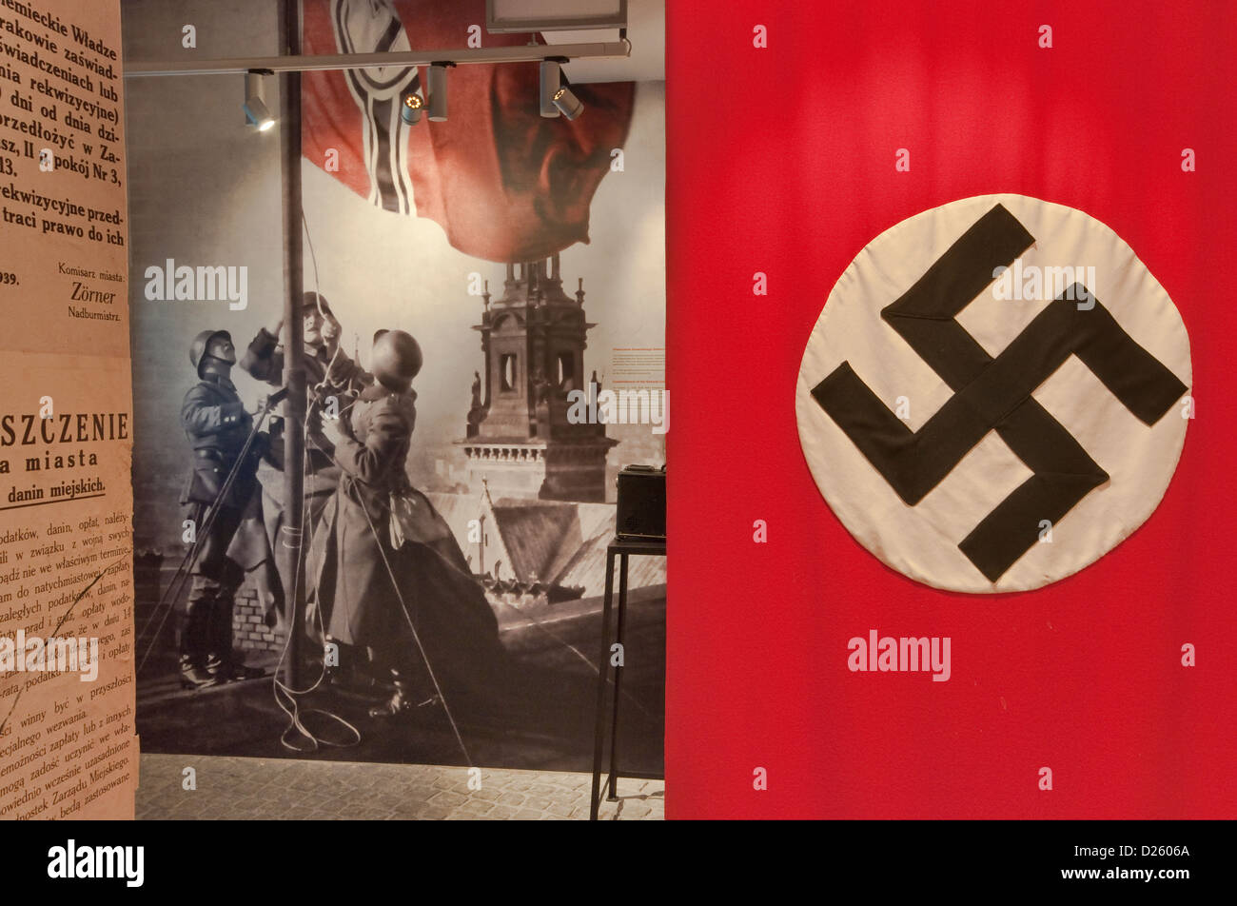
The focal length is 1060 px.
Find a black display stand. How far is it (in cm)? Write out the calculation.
Location: (604, 666)
Edges: (594, 819), (626, 542)
Size in pixels = √((626 - 594)² + (819 - 542)²) = 279 px
True size ≈ 81.6 cm
Distance = focal length × true size / size in pixels = 1060 × 81.6 / 279 = 310.0 cm
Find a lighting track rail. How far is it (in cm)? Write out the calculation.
Location: (382, 61)
Edges: (125, 68), (630, 49)
Size in pixels = √((630 - 125)² + (68 - 49)²) = 505 px
True size ≈ 151.6 cm
Distance = focal length × true size / size in pixels = 1060 × 151.6 / 505 = 318.2 cm
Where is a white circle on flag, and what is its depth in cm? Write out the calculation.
Location: (1051, 391)
Edges: (829, 502), (1163, 287)
Size in pixels = √((1163 - 829)² + (502 - 287)²) = 397 px
True size ≈ 87.3 cm
Distance = focal length × true size / size in pixels = 1060 × 87.3 / 397 = 233.1 cm
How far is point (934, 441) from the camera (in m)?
2.335
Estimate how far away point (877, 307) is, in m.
2.334
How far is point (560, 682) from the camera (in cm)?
391.8
